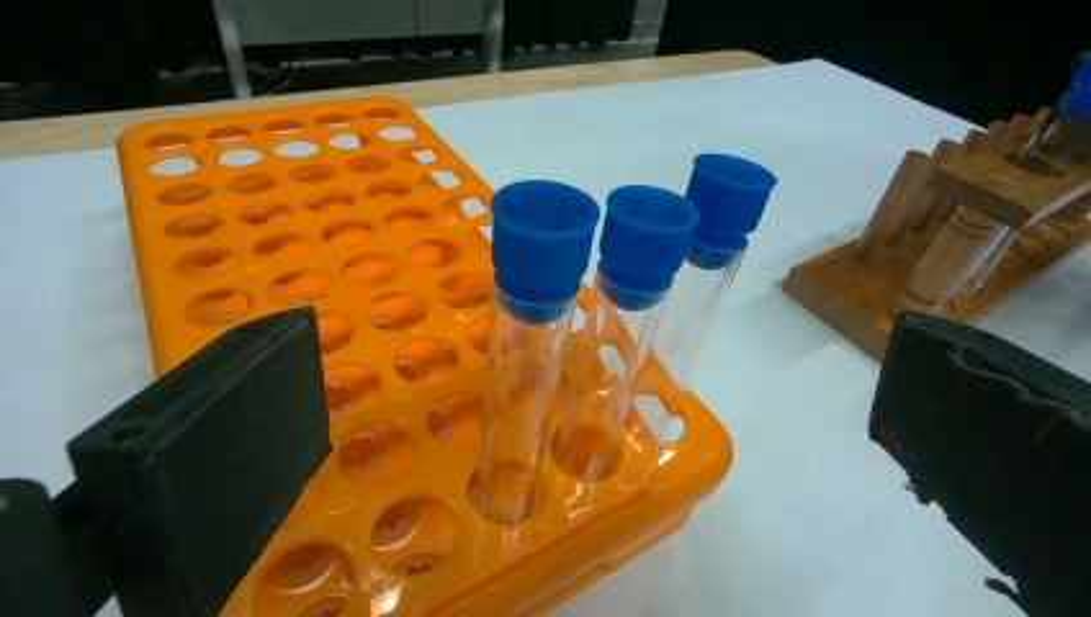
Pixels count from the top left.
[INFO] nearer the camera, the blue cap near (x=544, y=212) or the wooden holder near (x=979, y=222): the blue cap
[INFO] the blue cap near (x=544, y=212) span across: 1.4 cm
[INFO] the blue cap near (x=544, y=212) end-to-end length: 2.2 cm
